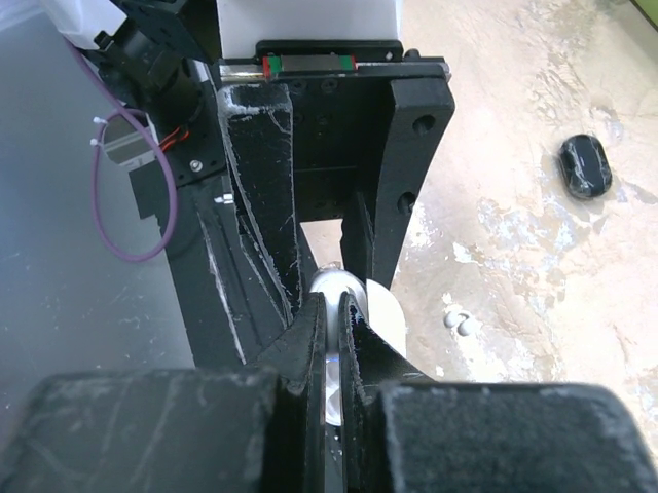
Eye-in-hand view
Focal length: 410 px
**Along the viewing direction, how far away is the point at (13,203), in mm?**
486 mm

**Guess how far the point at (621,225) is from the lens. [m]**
0.392 m

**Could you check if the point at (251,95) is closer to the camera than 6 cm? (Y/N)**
N

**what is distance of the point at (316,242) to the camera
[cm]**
42.9 cm

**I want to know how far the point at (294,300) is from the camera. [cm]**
16.0 cm

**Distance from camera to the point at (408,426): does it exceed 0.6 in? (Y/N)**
Y

